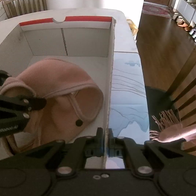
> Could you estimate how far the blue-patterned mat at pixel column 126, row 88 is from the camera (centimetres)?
25.3 cm
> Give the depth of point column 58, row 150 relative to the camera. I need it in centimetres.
8.1 cm
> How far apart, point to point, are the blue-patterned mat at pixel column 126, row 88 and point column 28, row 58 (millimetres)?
235 mm
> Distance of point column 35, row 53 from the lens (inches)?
11.5 in
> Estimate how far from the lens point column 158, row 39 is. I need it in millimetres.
1500 mm
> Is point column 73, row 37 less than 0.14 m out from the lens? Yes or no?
No
